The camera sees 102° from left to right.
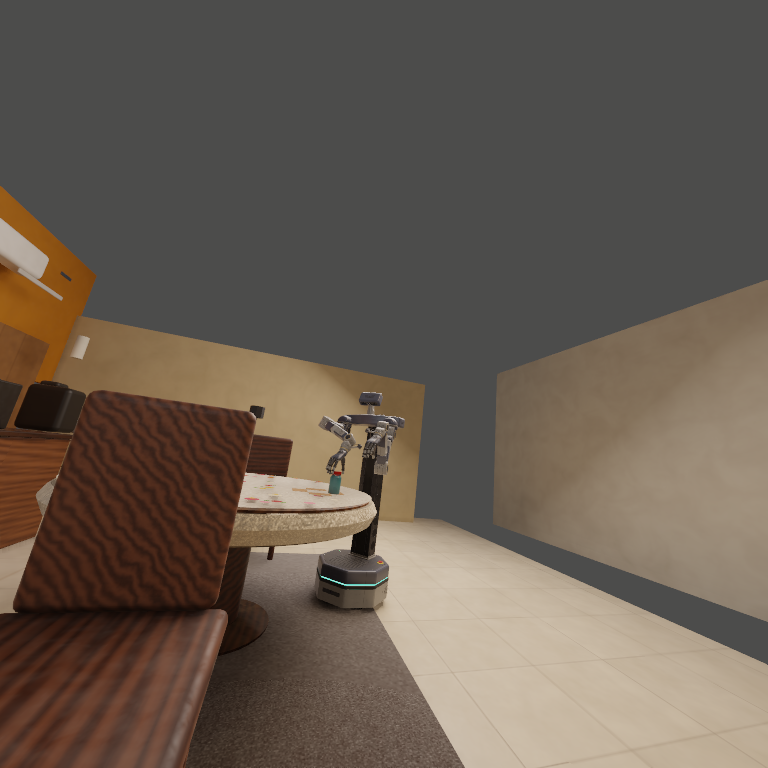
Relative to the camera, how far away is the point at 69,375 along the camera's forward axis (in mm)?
4291

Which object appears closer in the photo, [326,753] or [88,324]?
[326,753]

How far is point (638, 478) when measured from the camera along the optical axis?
3899mm

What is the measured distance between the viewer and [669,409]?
3.717m

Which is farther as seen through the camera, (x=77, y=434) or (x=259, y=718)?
(x=259, y=718)

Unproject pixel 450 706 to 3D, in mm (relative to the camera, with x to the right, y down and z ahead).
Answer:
(284, 1379, 1315)

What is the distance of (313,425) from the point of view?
16.998 ft

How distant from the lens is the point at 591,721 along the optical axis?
1325 millimetres

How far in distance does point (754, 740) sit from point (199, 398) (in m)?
5.749

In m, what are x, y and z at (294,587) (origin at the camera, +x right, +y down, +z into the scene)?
(-0.653, 1.485, 2.244)

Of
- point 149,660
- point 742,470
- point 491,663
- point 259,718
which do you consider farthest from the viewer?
point 742,470

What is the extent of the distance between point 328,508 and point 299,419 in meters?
3.900

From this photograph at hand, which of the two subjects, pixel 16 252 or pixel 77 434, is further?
pixel 16 252

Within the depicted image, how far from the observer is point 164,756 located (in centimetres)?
44.0

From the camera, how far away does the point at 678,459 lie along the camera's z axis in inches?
139.51

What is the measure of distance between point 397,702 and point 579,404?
4.828 metres

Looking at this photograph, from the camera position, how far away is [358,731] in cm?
112.5

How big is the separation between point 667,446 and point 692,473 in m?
0.363

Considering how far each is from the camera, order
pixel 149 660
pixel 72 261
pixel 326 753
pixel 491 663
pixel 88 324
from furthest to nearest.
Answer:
pixel 88 324 → pixel 72 261 → pixel 491 663 → pixel 326 753 → pixel 149 660

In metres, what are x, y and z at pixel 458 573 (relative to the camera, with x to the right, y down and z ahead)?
(0.731, 1.860, 3.017)

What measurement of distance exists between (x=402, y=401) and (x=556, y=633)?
13.216 feet

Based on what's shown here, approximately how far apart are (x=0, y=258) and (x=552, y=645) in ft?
18.599

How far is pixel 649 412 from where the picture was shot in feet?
12.853
